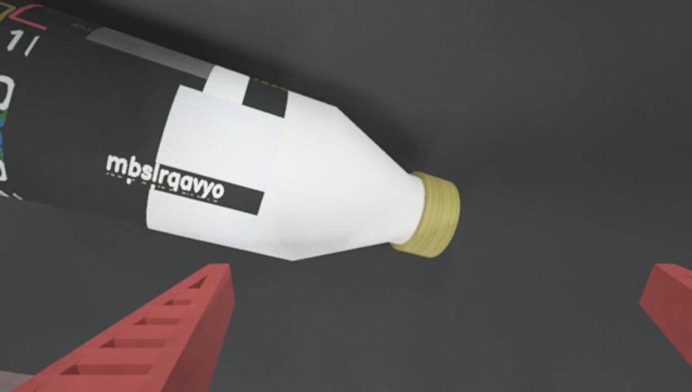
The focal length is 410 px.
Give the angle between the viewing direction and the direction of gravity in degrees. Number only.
38
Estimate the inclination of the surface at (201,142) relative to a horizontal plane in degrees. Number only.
40
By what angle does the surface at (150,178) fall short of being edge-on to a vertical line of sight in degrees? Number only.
76
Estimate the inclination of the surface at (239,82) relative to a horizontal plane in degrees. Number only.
90
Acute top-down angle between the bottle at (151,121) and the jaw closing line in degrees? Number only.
22
